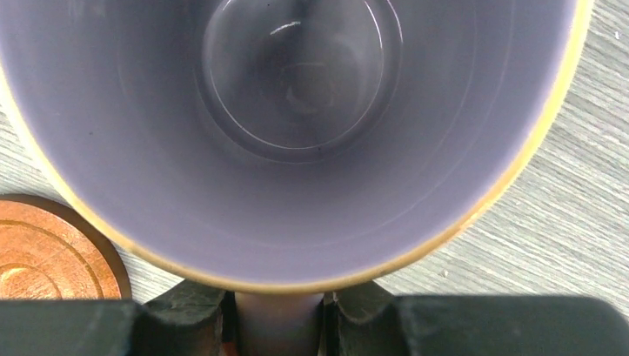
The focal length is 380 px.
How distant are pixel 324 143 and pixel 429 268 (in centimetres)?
8.8

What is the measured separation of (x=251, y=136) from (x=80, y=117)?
10.8 centimetres

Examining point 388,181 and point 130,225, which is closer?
point 130,225

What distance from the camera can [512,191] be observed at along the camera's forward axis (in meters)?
0.192

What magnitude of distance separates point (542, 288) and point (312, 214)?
176 millimetres

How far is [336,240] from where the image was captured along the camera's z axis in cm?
7.5

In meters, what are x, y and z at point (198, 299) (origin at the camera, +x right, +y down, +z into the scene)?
(-0.024, 0.025, 0.075)

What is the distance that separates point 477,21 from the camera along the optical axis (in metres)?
0.085

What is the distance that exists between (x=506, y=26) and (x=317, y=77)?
10.3cm

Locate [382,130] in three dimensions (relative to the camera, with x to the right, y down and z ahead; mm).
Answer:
(25, -17, 141)

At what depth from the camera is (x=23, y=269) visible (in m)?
0.181

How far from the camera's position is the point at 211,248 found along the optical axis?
0.068 meters

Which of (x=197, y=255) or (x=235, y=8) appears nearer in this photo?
(x=197, y=255)

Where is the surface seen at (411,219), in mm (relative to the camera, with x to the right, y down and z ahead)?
(18, 8, 71)

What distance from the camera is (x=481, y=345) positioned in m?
0.032

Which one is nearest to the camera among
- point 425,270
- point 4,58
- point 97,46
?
point 4,58

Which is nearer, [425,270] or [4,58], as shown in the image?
[4,58]

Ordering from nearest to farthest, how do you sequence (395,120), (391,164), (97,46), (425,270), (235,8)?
1. (97,46)
2. (391,164)
3. (395,120)
4. (235,8)
5. (425,270)

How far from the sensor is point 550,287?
20.6cm

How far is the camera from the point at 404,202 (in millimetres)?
78

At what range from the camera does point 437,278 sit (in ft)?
0.661

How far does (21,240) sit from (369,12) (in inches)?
7.76

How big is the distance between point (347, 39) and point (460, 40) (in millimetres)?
80
